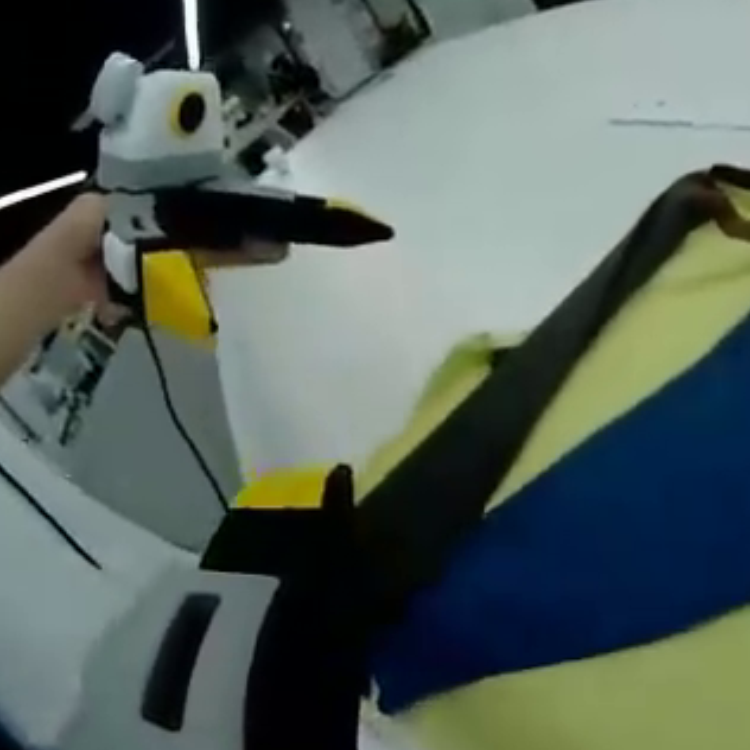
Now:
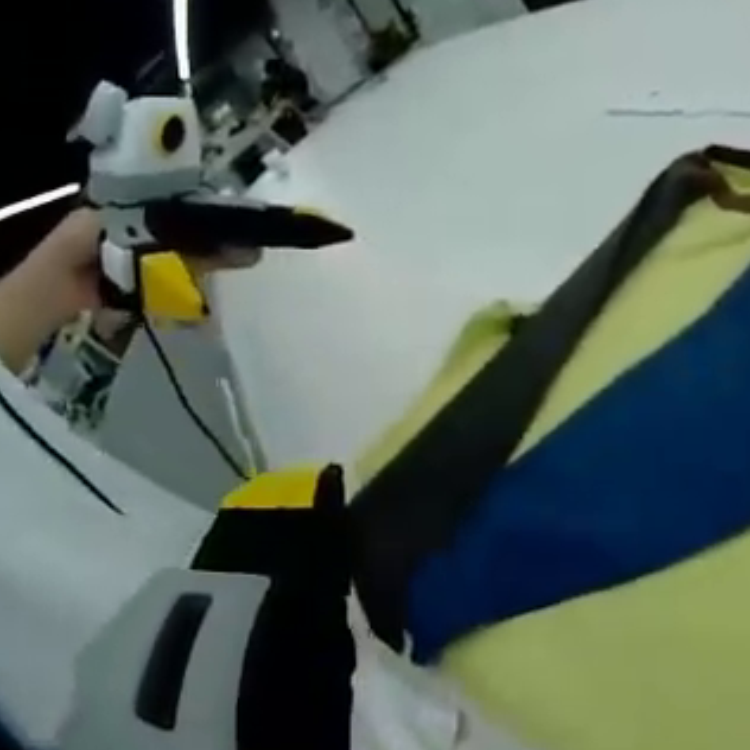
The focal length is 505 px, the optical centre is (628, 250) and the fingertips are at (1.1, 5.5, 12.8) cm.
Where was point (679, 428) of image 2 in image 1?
[675, 484]
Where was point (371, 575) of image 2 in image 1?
[367, 596]
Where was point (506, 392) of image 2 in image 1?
[493, 425]
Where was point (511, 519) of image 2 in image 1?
[499, 563]
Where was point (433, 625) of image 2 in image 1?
[411, 671]
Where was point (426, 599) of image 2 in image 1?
[404, 643]
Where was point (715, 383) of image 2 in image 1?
[715, 436]
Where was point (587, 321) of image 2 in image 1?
[579, 353]
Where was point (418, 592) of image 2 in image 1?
[401, 632]
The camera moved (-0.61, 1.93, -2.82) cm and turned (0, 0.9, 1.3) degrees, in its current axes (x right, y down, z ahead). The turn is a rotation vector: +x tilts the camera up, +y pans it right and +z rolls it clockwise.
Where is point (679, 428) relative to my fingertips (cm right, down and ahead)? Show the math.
Match in image 1: (675, 484)
Lens distortion: too large to triangulate
Depth ≈ 26.6 cm
Right of the camera ≈ 2.8 cm
Down from the camera ≈ 9.9 cm
From the fingertips = (right, down, depth) − fingertips = (2.8, 9.9, 26.6) − (1.1, 5.5, 12.8) = (1.7, 4.4, 13.8) cm
Would closing now pinch that exact spot? no
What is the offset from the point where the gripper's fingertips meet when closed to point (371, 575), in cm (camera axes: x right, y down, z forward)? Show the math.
Match in image 1: (367, 596)
Lens distortion: too large to triangulate
Depth ≈ 23.5 cm
Right of the camera ≈ -16.0 cm
Down from the camera ≈ 20.3 cm
From the fingertips = (right, down, depth) − fingertips = (-16.0, 20.3, 23.5) − (1.1, 5.5, 12.8) = (-17.1, 14.8, 10.7) cm
Would closing now pinch that exact spot? no
